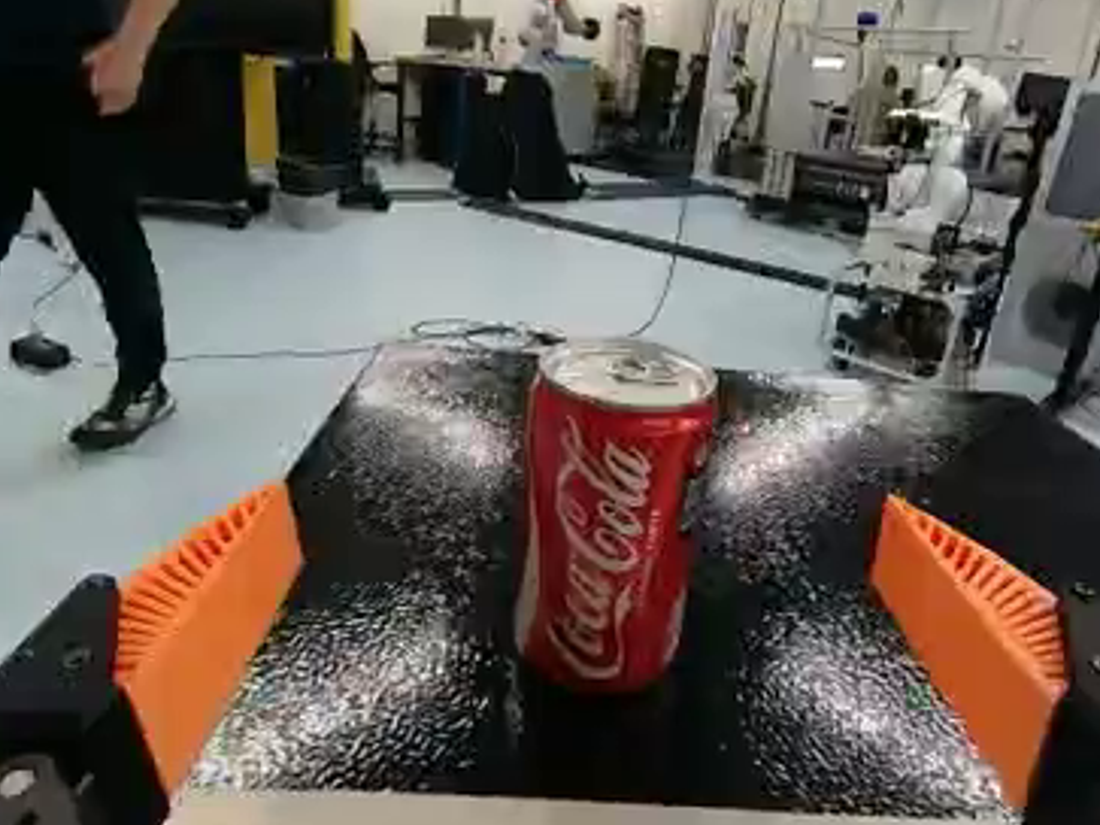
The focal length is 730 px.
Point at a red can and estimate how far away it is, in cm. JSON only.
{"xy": [622, 410], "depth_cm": 23.5}
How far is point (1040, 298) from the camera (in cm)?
313.7
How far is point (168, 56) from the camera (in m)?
3.704
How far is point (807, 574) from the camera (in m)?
0.330
